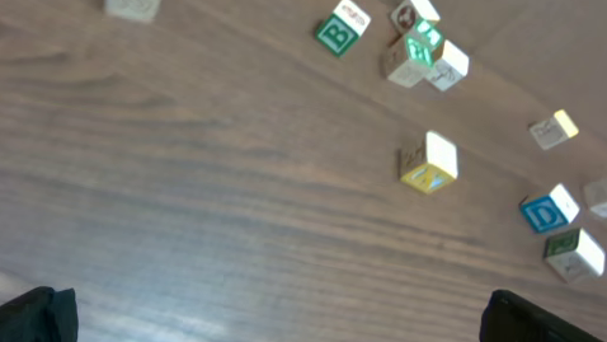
Input: Which object lies further away from the lens, the spot at pixel (257,9) or the spot at pixel (278,129)?
Output: spot at pixel (257,9)
Input: I want to know how far the spot at pixel (36,83) is from the spot at pixel (278,129). I need it in mm.
Output: 150
Input: Range to the spot at pixel (36,83) in mm?
Output: 208
Input: Would you say the spot at pixel (263,204) or the spot at pixel (330,27) is farther from the camera?
Output: spot at pixel (330,27)
Input: which one is more distant the spot at pixel (245,108) or the spot at pixel (288,41)
Output: spot at pixel (288,41)
Input: Distance from the spot at pixel (263,204) to the spot at pixel (245,108) in mm?
Output: 69
